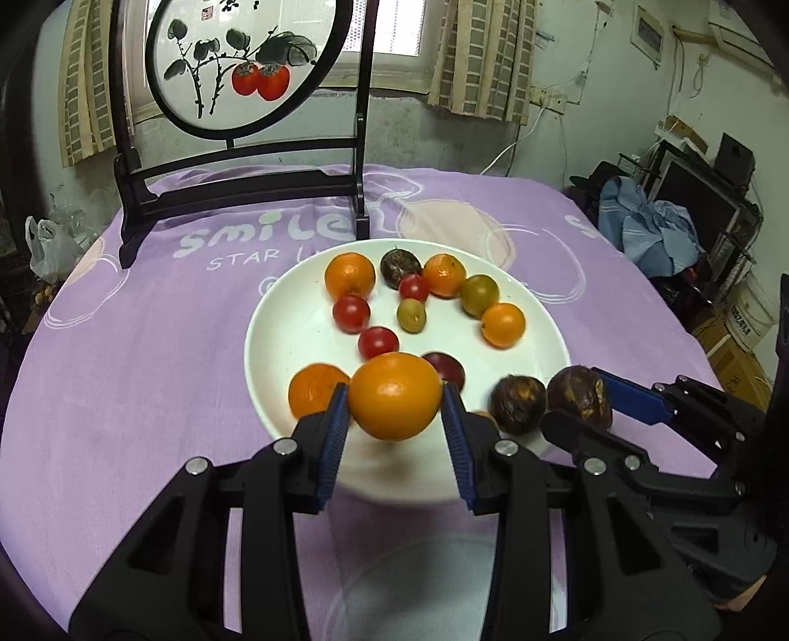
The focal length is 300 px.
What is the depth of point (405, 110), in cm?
82.4
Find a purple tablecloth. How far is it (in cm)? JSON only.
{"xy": [138, 355], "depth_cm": 19.9}
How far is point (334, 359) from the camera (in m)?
0.229
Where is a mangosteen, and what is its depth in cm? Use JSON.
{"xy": [580, 398], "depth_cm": 11.2}
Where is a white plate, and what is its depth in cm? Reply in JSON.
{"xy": [296, 336], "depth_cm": 23.6}
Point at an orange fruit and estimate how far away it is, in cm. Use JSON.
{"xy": [395, 402], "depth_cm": 10.0}
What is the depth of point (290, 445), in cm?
7.6
